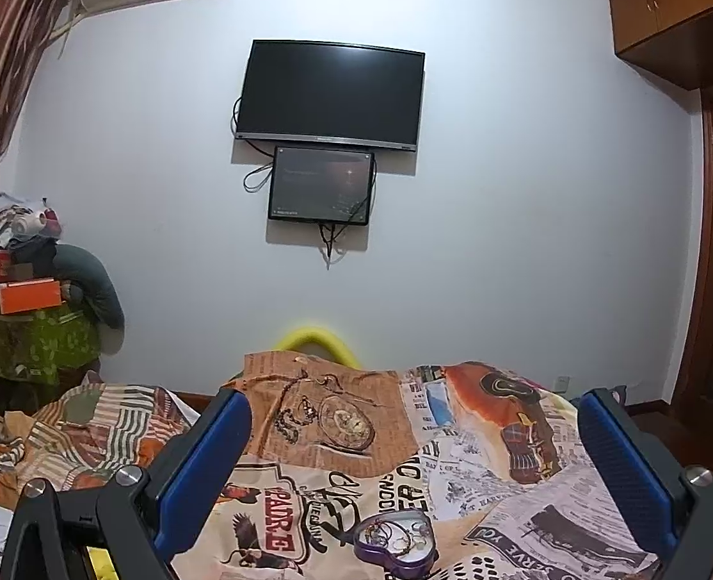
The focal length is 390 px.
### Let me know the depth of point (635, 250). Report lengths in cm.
164.4

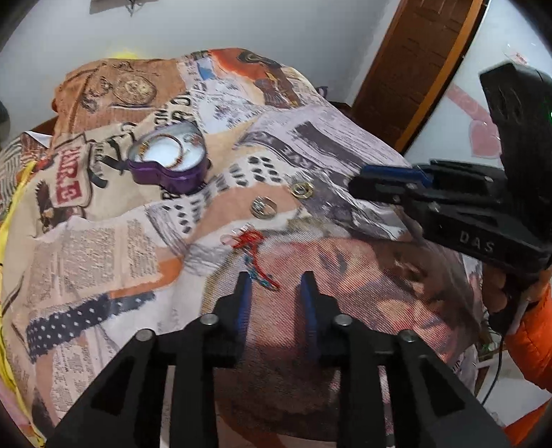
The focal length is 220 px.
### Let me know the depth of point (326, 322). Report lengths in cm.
7.4

